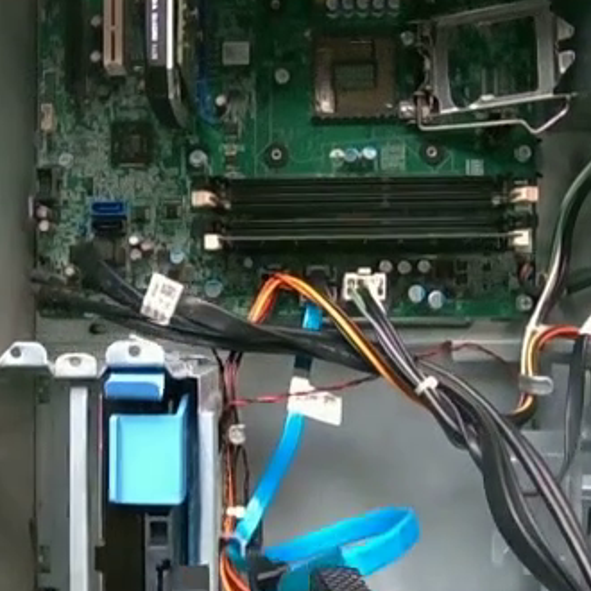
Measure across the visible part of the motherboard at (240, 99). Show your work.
Real size ≈ 24.7 cm
Edges: (40, 96), (559, 106)
Size in pixels = √((559 − 40)² + (106 − 96)²) = 519 px
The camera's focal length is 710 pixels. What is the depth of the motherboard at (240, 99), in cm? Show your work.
Depth = focal length × real size / size in pixels = 710 × 24.7 / 519 = 33.8 cm
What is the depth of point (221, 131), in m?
0.352
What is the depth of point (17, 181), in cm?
33.2
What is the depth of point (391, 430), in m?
0.362
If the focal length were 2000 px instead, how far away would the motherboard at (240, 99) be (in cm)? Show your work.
Depth = focal length × real size / size in pixels = 2000 × 24.7 / 519 = 95.2 cm
